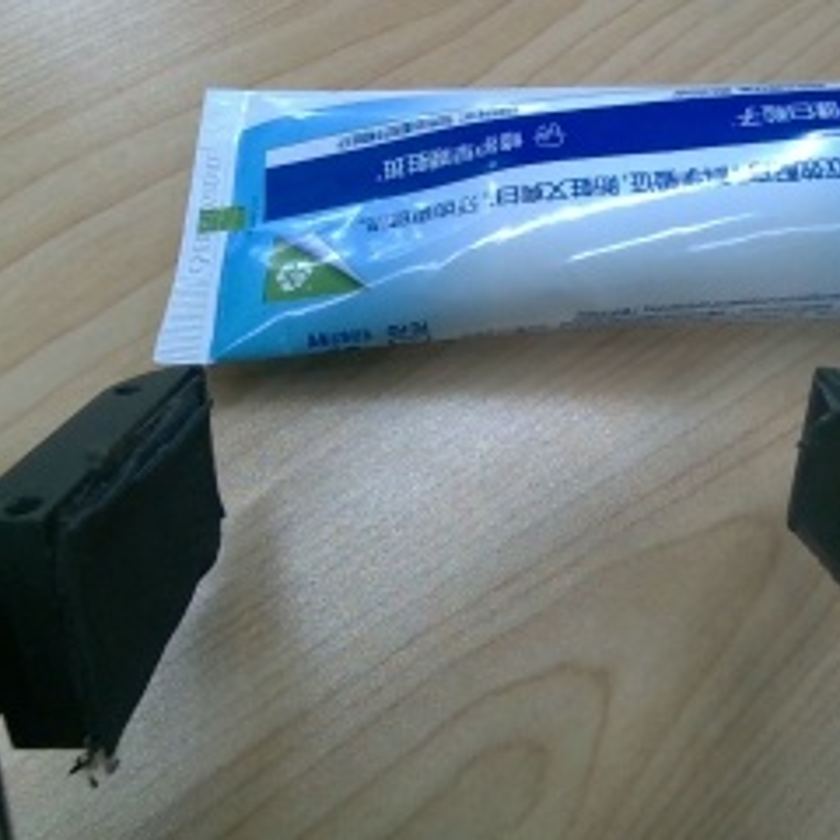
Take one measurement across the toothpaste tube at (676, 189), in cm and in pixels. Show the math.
Real size ≈ 3.6 cm
Edges: (674, 89), (679, 316)
Size in the image = √((679 − 674)² + (316 − 89)²) = 227 px
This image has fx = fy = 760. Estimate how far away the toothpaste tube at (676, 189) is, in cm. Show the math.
Depth = focal length × real size ÷ size in the image = 760 × 3.6 ÷ 227 = 12.1 cm
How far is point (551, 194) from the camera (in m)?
0.115
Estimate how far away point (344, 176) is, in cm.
12.8
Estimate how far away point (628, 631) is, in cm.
11.3
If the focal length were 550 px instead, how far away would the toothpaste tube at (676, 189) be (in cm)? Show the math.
Depth = focal length × real size ÷ size in the image = 550 × 3.6 ÷ 227 = 8.7 cm
